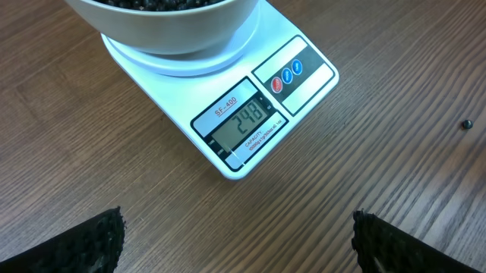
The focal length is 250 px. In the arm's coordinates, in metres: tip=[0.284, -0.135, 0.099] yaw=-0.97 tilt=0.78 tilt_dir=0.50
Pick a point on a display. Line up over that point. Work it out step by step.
Display: at (244, 120)
Spot straight below the gripper: (229, 220)
Gap right in the picture ≈ 0.010 m
Gap up in the picture ≈ 0.082 m
Picture right, in the arm's axes = (cos(yaw), sin(yaw)) = (cos(-0.97), sin(-0.97)) = (0.565, -0.825)
Picture up, in the arm's axes = (-sin(yaw), cos(yaw)) = (0.825, 0.565)
Move = gap right · picture right + gap up · picture up = 0.010 · (0.565, -0.825) + 0.082 · (0.825, 0.565) = (0.073, 0.038) m
Target = tip + move = (0.284, -0.135) + (0.073, 0.038) = (0.357, -0.097) m
Distance to move = √(0.073² + 0.038²) = 0.082 m
Lined up before moving (within 0.02 m)? 0.082 ≥ 0.02, so no
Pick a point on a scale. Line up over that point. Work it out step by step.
Scale: at (315, 83)
Spot straight below the gripper: (229, 220)
Gap right in the picture ≈ 0.077 m
Gap up in the picture ≈ 0.124 m
Picture right, in the arm's axes = (cos(yaw), sin(yaw)) = (cos(-0.97), sin(-0.97)) = (0.565, -0.825)
Picture up, in the arm's axes = (-sin(yaw), cos(yaw)) = (0.825, 0.565)
Move = gap right · picture right + gap up · picture up = 0.077 · (0.565, -0.825) + 0.124 · (0.825, 0.565) = (0.146, 0.007) m
Target = tip + move = (0.284, -0.135) + (0.146, 0.007) = (0.430, -0.128) m
Distance to move = √(0.146² + 0.007²) = 0.146 m
Lined up before moving (within 0.02 m)? 0.146 ≥ 0.02, so no
